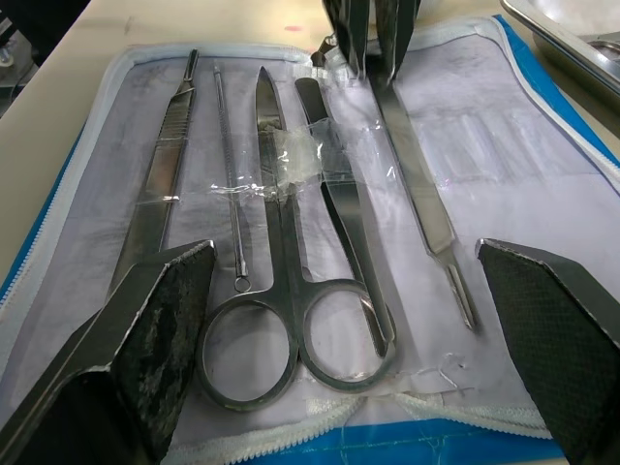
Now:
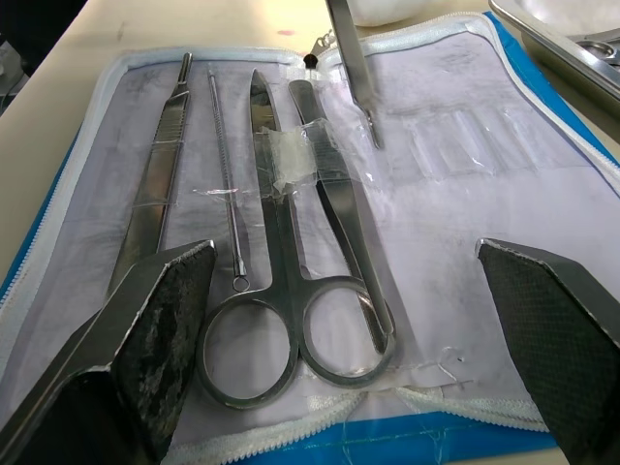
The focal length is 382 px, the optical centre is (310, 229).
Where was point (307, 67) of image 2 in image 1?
[314, 65]
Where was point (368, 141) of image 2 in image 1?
[374, 144]
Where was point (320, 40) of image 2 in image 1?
[327, 38]
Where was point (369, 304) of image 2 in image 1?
[371, 308]
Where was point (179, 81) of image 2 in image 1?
[185, 78]
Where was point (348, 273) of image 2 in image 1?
[350, 276]
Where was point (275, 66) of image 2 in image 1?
[282, 63]
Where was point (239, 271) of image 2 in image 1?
[241, 272]
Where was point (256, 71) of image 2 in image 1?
[263, 68]
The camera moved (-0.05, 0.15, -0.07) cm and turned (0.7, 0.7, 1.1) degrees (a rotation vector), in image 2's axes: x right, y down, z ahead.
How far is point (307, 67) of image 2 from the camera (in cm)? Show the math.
Same point in image 1: (314, 65)
Lens distortion: small
With the camera's turn undone = (314, 65) rotated by (-0.7, -0.7, -1.1) degrees = (306, 70)
Disparity in y = 70 - 67 = 3 px, too small to triangulate
Depth by eye ≈ 16.4 cm
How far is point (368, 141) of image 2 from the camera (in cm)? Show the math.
Same point in image 1: (374, 144)
Lens distortion: small
With the camera's turn undone = (374, 144) rotated by (-0.7, -0.7, -1.1) degrees = (367, 148)
Disparity in y = 148 - 141 = 7 px, too small to triangulate
Depth by eye ≈ 12.9 cm
